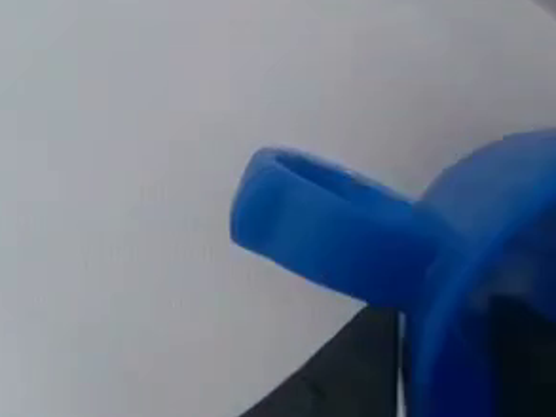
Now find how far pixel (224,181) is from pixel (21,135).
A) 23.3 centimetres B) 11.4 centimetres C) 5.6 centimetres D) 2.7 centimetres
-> C
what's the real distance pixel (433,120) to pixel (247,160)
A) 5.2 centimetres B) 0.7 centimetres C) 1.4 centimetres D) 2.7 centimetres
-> A
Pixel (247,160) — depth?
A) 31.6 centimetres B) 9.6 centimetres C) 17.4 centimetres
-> C
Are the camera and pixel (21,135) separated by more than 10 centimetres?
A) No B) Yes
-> B
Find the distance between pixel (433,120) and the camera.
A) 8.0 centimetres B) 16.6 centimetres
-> B
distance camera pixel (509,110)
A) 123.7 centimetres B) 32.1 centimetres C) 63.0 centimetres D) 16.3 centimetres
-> D
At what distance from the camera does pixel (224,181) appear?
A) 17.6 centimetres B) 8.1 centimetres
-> A
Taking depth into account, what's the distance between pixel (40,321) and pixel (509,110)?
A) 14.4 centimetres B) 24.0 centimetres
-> A
